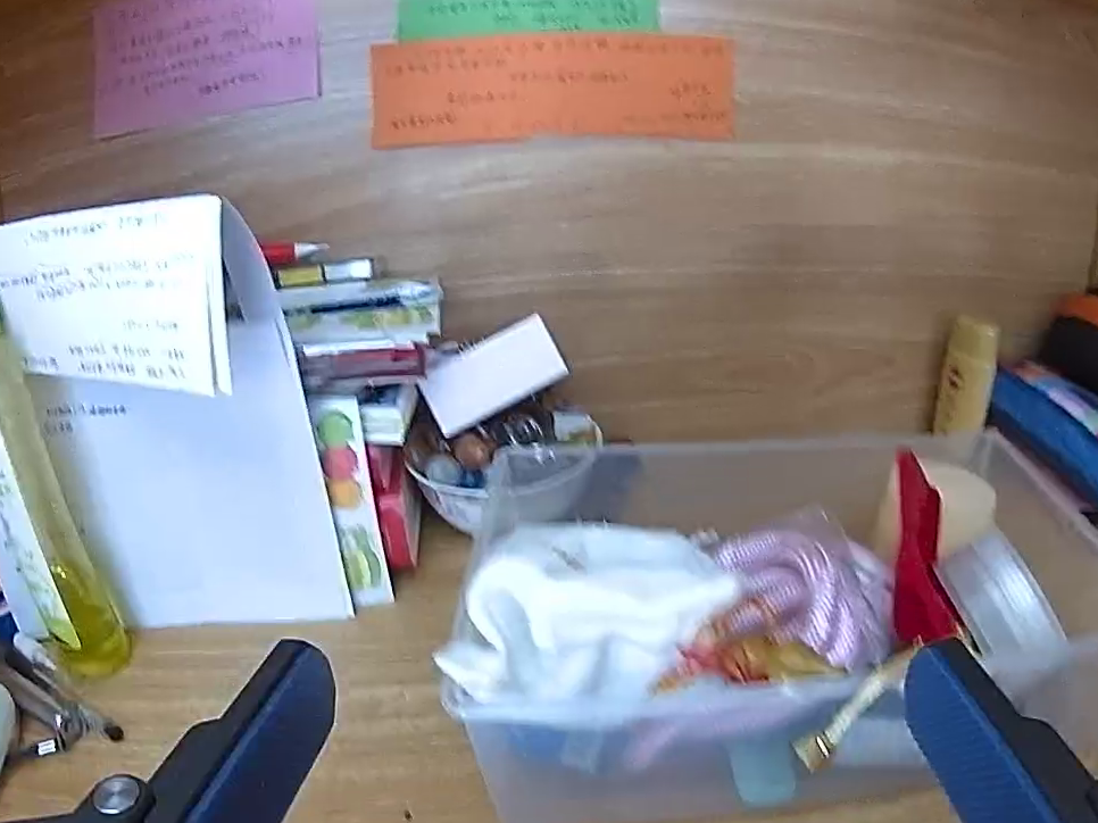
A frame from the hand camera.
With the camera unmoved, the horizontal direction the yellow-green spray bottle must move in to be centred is right.
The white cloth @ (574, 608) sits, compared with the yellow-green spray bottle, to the right in the photo.
